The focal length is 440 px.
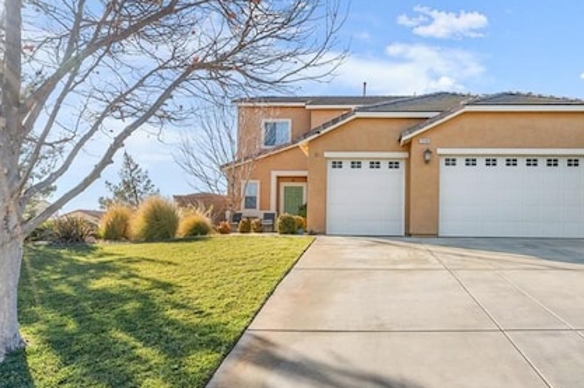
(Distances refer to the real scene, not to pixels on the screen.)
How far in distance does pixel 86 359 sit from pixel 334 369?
2376 millimetres

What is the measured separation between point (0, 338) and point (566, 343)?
18.6ft

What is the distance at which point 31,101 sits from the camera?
4969mm

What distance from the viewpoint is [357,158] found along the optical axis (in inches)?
579

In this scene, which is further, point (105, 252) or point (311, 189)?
point (311, 189)

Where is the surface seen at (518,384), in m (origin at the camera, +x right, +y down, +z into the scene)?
(1.84, 1.54, 3.23)

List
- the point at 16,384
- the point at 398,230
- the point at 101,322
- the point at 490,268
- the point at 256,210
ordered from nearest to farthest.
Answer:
the point at 16,384
the point at 101,322
the point at 490,268
the point at 398,230
the point at 256,210

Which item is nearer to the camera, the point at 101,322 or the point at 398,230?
the point at 101,322

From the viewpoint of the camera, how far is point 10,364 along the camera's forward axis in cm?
441

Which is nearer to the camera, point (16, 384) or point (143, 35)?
point (16, 384)

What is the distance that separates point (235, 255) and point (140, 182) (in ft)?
88.1

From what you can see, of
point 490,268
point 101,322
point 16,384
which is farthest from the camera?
point 490,268

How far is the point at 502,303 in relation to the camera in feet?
17.7

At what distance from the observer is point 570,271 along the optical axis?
23.9 ft

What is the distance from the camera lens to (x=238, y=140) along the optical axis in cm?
2345

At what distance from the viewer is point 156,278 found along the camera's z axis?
25.1 ft

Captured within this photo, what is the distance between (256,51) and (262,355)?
342cm

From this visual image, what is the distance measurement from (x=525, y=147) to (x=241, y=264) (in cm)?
987

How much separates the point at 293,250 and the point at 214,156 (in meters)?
15.6

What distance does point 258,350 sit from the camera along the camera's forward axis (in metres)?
4.26

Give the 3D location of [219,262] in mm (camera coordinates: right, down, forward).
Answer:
(-1365, 1349, 8661)

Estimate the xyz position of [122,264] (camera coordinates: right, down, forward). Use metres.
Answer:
(-3.33, 1.44, 9.24)

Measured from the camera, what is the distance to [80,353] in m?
4.51
